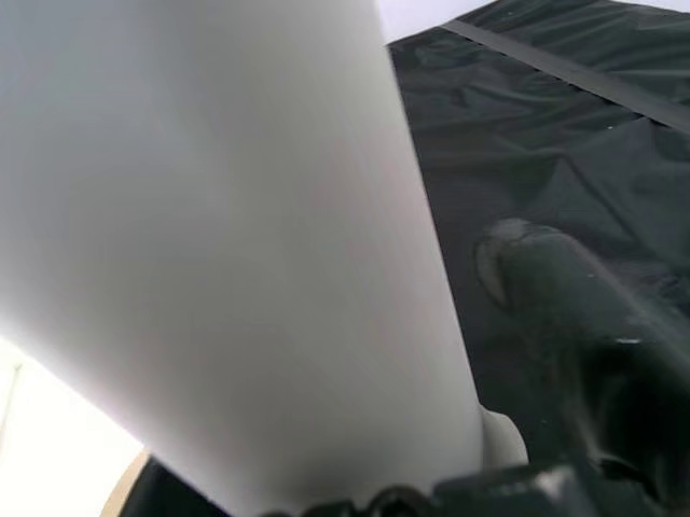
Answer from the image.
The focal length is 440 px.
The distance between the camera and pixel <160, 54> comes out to 6.2 cm.
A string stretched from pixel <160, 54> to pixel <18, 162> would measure 2.5 cm.
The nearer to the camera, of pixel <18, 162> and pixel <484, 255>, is pixel <18, 162>.
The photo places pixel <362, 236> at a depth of 6.3 cm.
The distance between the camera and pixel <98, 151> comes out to 6.5 cm.
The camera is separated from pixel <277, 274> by 5.8 cm.
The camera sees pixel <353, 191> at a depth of 6.3 cm.
